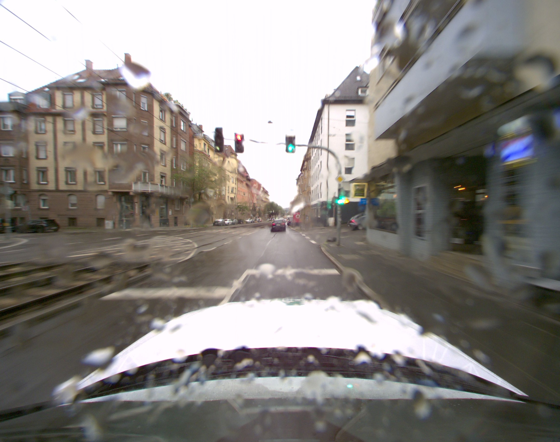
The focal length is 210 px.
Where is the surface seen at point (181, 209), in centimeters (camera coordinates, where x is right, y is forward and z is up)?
(-1761, 3611, 169)

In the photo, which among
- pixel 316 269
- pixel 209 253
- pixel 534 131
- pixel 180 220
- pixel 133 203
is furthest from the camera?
pixel 180 220

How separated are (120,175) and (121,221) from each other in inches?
232

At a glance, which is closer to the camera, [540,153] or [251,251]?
[540,153]

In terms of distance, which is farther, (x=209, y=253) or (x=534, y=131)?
(x=209, y=253)

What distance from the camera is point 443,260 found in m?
5.94

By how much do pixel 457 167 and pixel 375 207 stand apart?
5117mm

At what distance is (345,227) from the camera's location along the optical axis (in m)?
22.9

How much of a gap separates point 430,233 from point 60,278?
10.8m

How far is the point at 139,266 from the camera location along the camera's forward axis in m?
6.72

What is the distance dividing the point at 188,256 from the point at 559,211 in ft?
33.0

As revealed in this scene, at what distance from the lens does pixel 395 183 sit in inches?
300

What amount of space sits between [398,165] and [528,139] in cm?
414

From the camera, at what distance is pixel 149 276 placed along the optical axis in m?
6.00

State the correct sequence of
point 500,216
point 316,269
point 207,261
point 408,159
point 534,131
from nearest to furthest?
point 534,131 → point 500,216 → point 316,269 → point 408,159 → point 207,261

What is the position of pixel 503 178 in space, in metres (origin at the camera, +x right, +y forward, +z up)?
(4.45, 4.25, 0.83)

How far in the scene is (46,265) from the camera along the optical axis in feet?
24.0

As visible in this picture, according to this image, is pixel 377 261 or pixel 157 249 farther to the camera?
pixel 157 249

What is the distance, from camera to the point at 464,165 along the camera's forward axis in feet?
20.5

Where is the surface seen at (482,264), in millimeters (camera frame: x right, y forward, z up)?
(4588, 4848, -1031)

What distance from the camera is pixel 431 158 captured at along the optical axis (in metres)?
6.45

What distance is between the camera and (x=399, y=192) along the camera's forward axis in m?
7.51

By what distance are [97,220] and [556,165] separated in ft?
125
